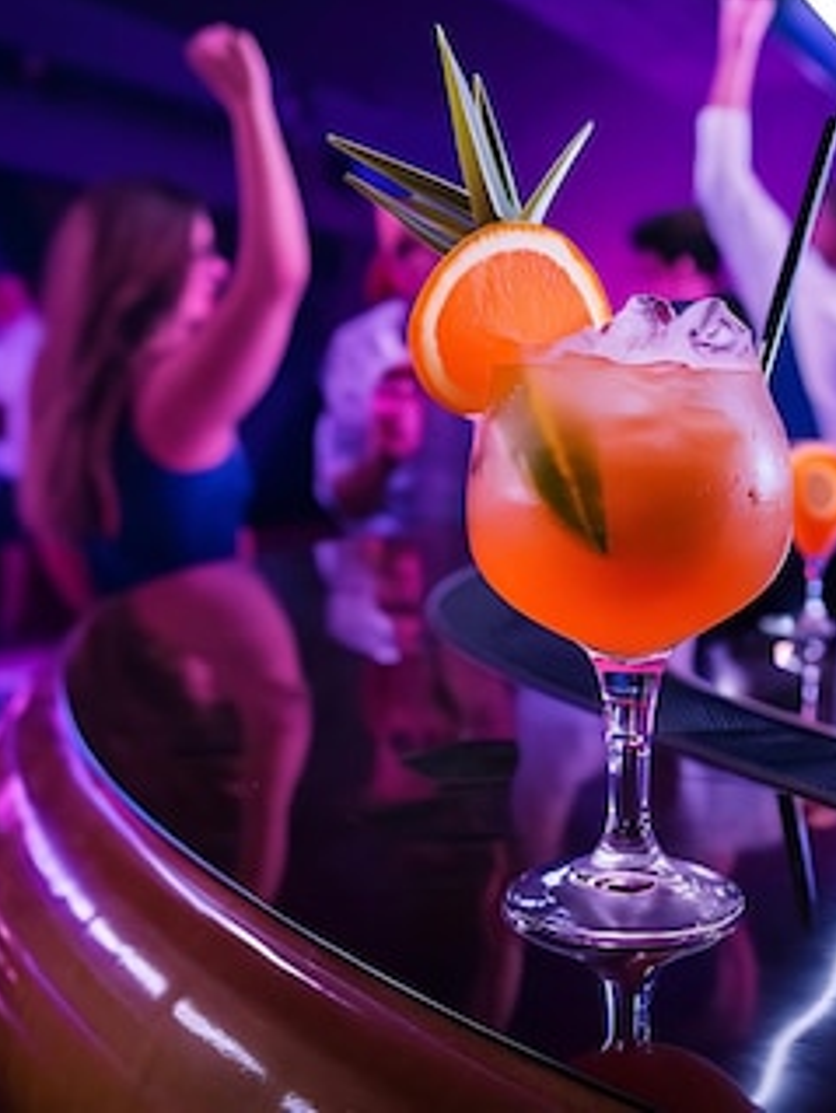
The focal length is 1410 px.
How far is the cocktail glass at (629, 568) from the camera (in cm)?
73.5
